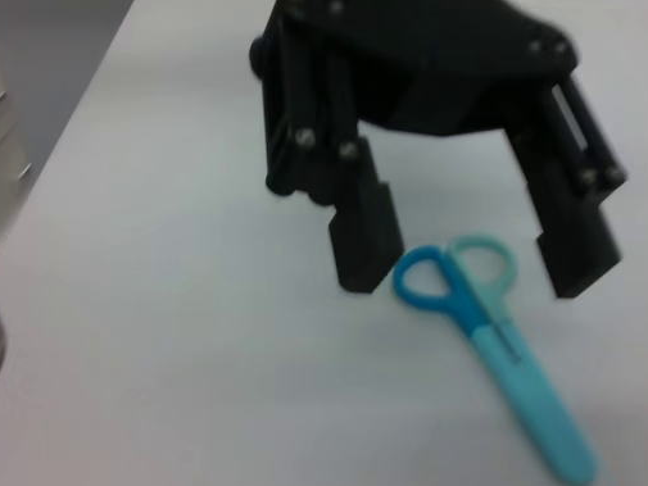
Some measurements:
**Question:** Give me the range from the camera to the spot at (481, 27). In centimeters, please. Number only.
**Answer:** 19.6

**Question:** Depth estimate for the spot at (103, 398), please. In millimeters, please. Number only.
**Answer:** 282

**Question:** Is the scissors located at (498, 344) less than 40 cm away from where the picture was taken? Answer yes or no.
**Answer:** Yes.

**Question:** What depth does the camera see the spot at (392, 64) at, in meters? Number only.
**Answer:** 0.188

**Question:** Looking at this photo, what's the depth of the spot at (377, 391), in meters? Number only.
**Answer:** 0.278

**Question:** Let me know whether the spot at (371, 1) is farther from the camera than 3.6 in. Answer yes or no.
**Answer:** Yes.

